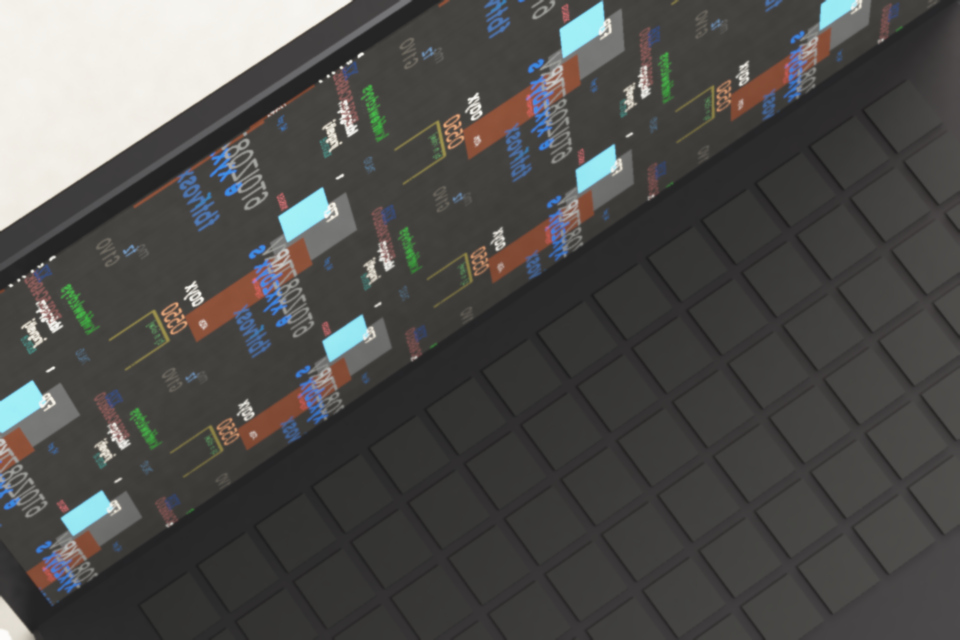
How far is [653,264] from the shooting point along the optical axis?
82.1cm

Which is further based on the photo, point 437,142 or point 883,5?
point 883,5

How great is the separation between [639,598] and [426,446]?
7.2 cm

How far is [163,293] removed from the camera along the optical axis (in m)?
0.677

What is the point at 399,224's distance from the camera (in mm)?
728

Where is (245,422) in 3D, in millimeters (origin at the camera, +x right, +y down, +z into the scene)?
(-62, 27, 769)

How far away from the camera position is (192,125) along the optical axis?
2.066ft

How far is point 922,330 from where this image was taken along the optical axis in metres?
0.814

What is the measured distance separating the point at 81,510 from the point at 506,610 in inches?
4.79

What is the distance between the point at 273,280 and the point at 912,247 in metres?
0.205

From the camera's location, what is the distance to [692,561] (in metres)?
0.796

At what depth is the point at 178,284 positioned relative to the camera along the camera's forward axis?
0.678 metres

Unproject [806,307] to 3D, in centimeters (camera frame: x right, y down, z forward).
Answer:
(9.1, -0.3, 81.7)

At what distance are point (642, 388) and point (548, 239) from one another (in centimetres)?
5.1

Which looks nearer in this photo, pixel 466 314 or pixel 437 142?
pixel 437 142

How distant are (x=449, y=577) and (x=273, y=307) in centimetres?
11.4

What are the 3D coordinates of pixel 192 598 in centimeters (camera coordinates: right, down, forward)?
(-7.8, 7.6, 79.6)

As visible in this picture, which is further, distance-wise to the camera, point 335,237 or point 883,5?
point 883,5

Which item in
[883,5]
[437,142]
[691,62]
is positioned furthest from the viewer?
[883,5]

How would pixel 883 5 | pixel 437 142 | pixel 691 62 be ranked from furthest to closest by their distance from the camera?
1. pixel 883 5
2. pixel 691 62
3. pixel 437 142

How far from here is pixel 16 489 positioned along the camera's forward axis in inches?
28.12

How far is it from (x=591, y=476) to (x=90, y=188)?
0.223 metres

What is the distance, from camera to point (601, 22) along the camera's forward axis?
706 millimetres
